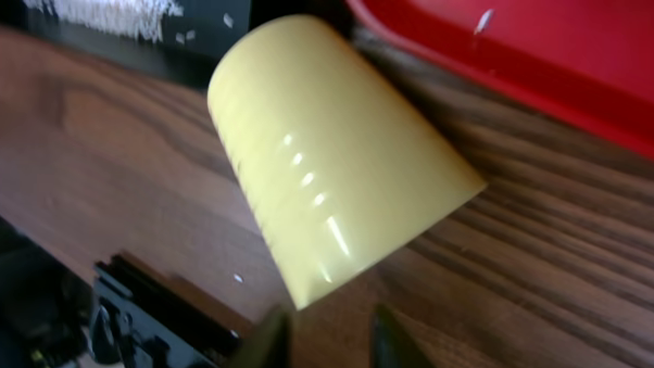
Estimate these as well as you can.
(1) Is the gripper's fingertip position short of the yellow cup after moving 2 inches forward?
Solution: No
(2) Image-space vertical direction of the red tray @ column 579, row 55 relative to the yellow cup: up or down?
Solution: up
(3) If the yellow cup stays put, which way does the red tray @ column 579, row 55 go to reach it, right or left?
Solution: left
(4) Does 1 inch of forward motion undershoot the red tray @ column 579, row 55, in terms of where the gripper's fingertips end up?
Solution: Yes
